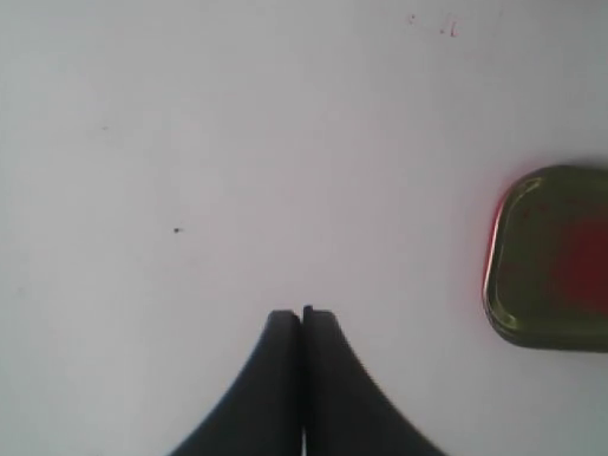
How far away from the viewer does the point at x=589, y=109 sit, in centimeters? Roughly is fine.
26 cm.
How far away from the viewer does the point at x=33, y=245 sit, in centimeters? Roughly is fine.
24 cm.
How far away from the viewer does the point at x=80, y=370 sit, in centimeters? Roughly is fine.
26 cm.
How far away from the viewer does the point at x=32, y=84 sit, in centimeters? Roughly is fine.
23 cm.
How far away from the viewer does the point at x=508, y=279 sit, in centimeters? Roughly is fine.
27 cm.
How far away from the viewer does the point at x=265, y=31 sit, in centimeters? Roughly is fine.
24 cm.
